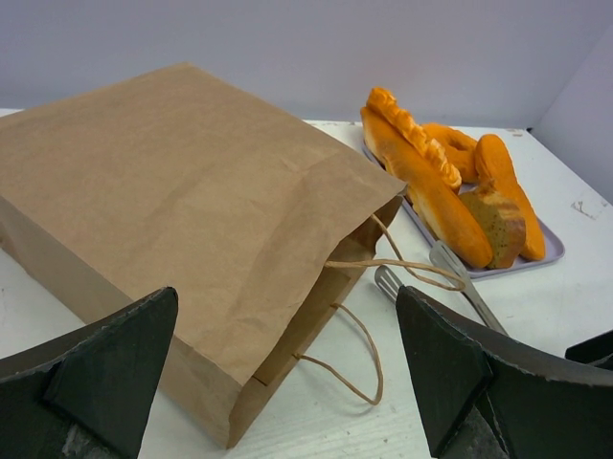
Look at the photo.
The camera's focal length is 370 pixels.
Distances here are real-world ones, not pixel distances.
> Let me check the distance from the spot at pixel (259, 201) to the spot at pixel (254, 42). A rough figure will do.
382 millimeters
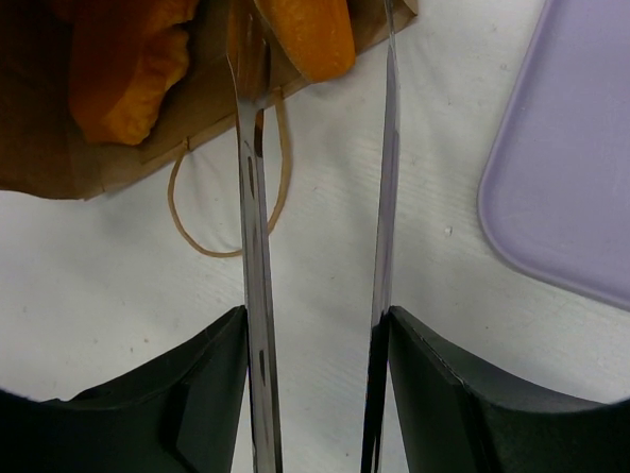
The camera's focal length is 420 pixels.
> Let me check the distance from the spot at pixel (278, 69) to the spot at pixel (508, 79). A rough figure will do.
129 millimeters
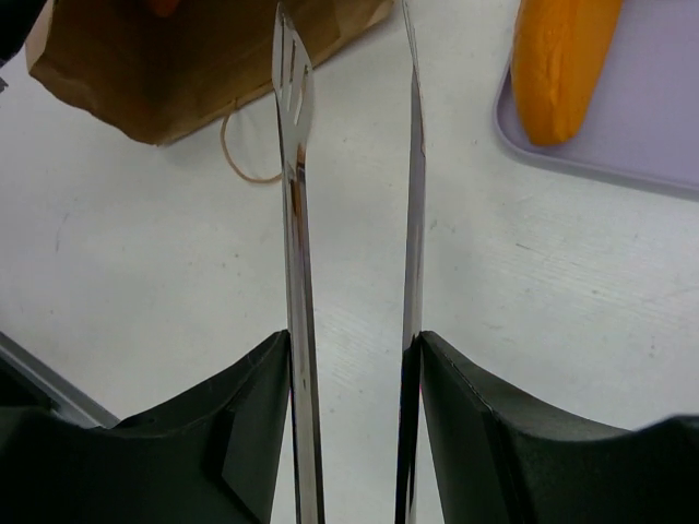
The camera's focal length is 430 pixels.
> Let me check the distance from the spot at pixel (392, 409) to the spot at pixel (451, 332). A rough figure will do.
71 millimeters
